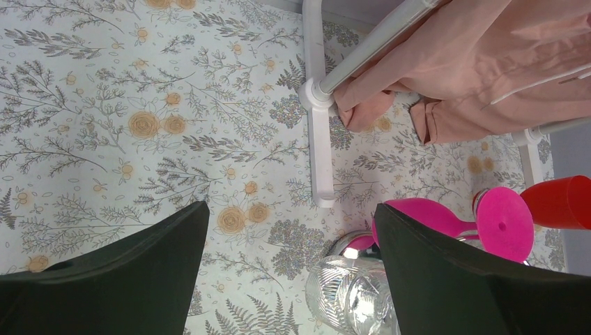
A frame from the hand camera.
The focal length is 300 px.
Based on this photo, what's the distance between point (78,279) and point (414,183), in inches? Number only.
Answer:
21.9
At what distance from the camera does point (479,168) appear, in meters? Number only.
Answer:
0.613
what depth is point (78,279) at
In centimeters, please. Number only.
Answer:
6.0
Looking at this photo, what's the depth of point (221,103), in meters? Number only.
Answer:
0.459
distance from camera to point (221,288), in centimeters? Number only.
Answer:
41.7
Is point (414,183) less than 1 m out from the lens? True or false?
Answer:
True.
